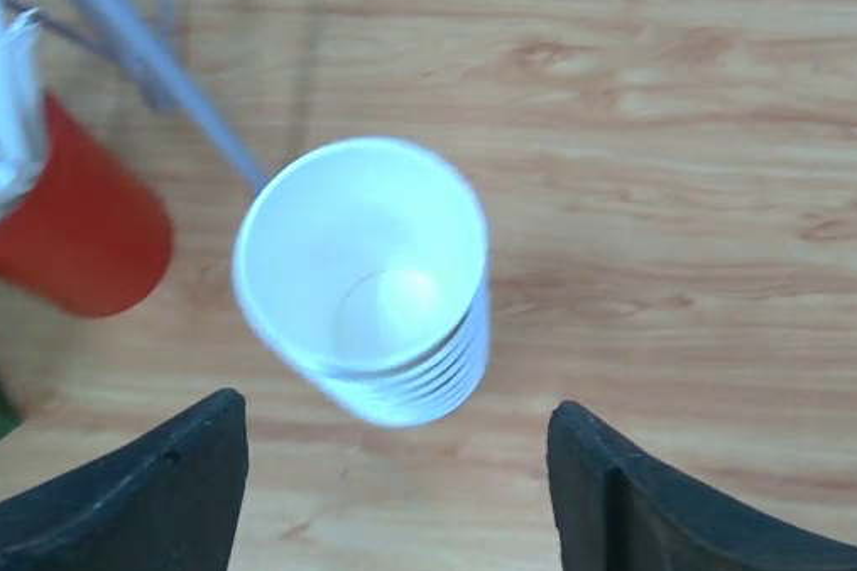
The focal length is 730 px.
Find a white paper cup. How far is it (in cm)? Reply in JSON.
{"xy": [364, 240], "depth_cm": 32.9}
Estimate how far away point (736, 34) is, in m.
0.529
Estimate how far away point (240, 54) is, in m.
0.549
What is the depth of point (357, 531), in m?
0.458
